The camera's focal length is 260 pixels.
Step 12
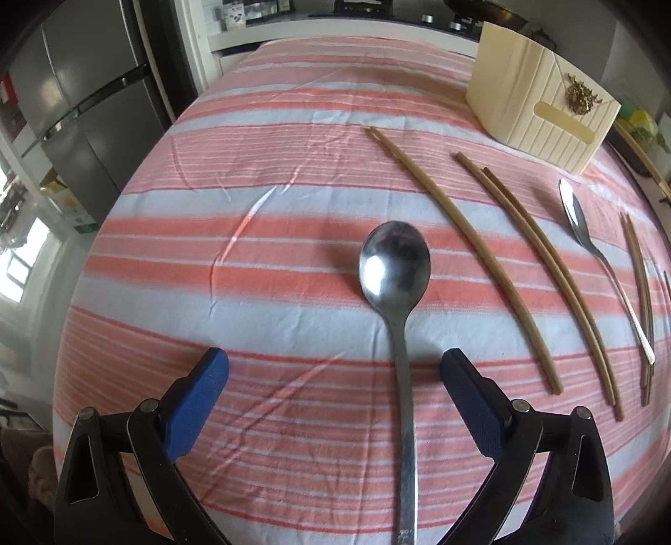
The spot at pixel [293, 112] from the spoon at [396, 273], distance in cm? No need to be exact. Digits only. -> 19
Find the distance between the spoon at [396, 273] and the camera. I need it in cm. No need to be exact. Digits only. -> 11
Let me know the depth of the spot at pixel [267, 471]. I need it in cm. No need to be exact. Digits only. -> 8
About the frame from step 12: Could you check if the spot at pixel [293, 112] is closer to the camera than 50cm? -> yep
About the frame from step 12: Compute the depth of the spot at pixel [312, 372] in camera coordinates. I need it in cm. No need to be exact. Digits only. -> 11
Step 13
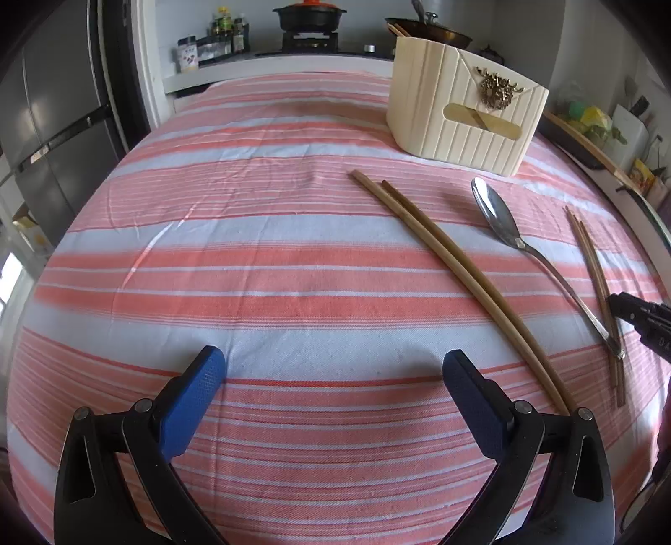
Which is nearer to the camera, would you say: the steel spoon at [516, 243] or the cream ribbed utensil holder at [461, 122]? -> steel spoon
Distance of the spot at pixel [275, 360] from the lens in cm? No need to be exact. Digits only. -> 11
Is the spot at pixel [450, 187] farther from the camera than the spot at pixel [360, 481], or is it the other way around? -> spot at pixel [450, 187]
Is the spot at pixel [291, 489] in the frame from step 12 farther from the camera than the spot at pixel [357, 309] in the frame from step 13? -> nope
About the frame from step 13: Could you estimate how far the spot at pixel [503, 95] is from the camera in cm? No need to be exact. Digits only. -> 16
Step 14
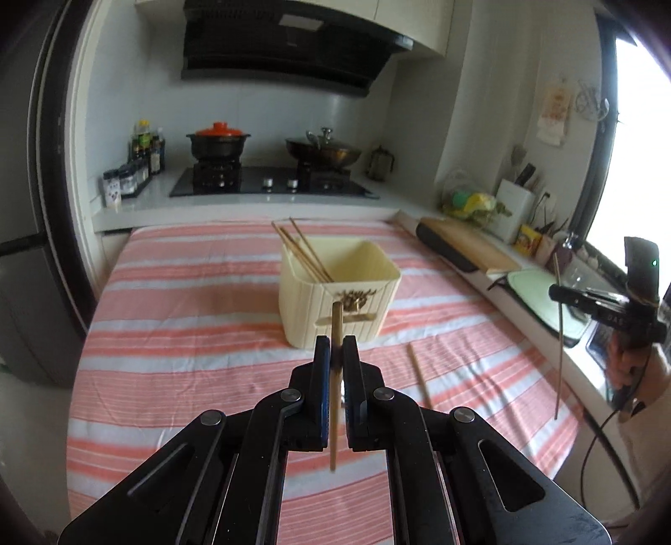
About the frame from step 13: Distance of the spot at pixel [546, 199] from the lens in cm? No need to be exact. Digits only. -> 22
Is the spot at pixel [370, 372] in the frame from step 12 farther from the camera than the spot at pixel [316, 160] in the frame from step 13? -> nope
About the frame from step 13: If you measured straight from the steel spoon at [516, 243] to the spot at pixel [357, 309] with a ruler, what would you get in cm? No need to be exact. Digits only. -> 14
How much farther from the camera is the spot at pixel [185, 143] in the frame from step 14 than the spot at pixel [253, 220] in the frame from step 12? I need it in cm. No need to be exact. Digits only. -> 78
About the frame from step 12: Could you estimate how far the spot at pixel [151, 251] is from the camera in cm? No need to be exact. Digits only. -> 14
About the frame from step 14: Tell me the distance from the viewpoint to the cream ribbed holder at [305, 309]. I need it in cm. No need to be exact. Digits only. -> 34
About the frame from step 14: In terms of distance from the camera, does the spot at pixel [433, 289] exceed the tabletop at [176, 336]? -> yep
